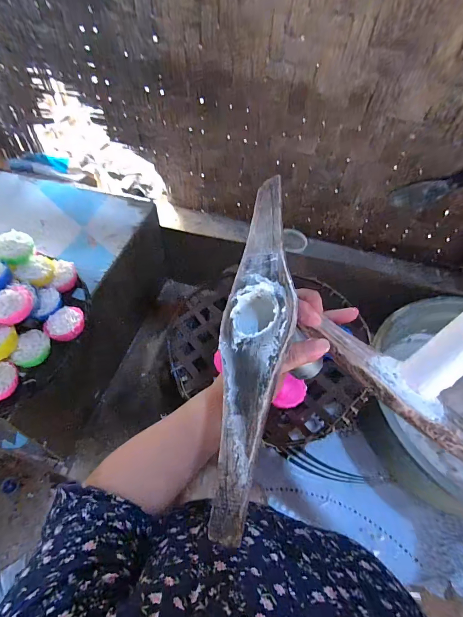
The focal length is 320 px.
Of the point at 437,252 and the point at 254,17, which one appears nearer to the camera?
the point at 254,17

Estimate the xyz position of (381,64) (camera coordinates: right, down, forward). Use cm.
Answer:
(23.8, -39.2, 59.3)

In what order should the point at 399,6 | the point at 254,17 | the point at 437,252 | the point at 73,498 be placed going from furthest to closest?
the point at 437,252, the point at 254,17, the point at 399,6, the point at 73,498

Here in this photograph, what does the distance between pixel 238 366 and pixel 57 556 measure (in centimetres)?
19.7

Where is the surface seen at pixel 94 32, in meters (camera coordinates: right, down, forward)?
(-0.292, -0.571, 0.712)

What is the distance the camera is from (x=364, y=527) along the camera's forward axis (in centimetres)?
56.5

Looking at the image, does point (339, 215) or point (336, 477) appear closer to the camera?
point (336, 477)

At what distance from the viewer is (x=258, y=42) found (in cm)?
62.2

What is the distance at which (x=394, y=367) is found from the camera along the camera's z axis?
10.77 inches

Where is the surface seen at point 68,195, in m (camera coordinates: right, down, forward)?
(-0.376, -0.251, 0.733)

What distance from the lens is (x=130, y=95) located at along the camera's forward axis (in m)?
0.782

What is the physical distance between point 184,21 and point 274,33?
0.172 metres

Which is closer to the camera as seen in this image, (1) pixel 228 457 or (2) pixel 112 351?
(1) pixel 228 457

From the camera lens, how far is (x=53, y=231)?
649 mm

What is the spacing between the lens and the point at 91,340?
2.270ft

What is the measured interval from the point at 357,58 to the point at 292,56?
0.355 ft

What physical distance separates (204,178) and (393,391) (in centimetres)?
77.3

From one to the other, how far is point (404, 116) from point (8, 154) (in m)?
1.129

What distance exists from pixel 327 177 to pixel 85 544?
0.792m

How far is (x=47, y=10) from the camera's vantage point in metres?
0.707

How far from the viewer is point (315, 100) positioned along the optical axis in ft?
2.168

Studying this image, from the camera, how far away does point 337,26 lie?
57.4 centimetres

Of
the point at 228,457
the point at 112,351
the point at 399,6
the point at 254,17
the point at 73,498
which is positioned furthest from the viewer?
the point at 112,351
